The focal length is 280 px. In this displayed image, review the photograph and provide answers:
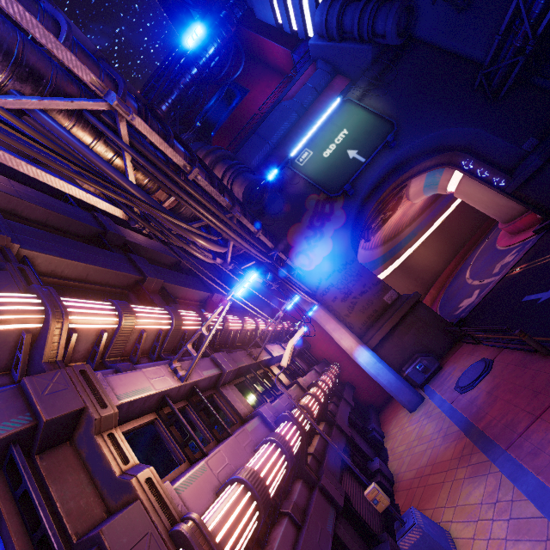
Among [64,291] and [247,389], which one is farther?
[247,389]

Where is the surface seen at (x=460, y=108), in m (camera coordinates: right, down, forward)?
(14.27, -12.81, 21.19)

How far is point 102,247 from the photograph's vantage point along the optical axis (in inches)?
434

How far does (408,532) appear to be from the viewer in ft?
21.5

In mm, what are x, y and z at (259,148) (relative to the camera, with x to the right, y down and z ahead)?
(-1515, -12769, 27703)

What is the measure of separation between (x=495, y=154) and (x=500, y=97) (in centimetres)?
386

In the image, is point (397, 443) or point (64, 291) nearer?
point (64, 291)

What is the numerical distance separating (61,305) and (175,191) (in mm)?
3138

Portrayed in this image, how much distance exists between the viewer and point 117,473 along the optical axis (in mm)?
3762

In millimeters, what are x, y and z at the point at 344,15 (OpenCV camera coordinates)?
(5707, -21447, 22688)

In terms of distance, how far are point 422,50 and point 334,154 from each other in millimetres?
11412

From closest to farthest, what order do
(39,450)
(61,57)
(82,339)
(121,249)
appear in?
(39,450) < (61,57) < (82,339) < (121,249)

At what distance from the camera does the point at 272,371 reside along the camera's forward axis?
13297mm

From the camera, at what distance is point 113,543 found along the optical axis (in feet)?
10.1

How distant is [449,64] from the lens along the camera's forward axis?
72.4ft

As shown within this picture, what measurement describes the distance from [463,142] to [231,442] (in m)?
27.0

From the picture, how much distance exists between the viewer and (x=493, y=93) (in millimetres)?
20203

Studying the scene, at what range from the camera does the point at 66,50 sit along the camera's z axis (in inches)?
167

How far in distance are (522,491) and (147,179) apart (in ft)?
37.3

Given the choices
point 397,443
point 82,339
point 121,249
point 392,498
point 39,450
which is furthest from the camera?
point 397,443

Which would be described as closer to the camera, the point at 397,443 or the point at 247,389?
the point at 247,389

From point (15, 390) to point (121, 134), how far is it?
4675 millimetres

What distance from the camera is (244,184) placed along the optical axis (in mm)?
20547
